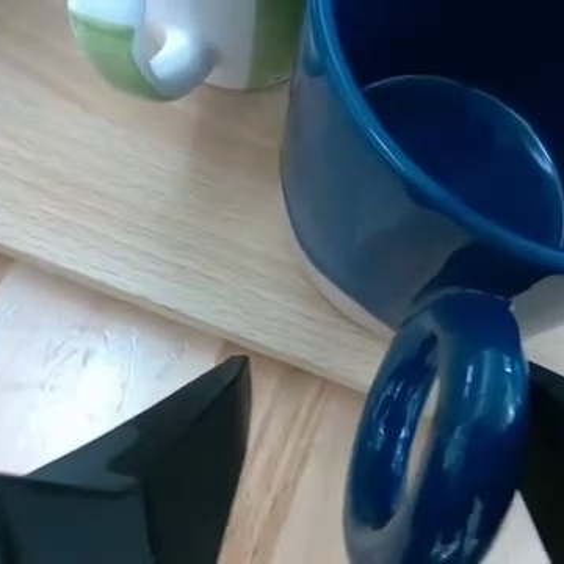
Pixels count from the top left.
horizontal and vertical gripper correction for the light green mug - 0.047 metres left, 0.066 metres up
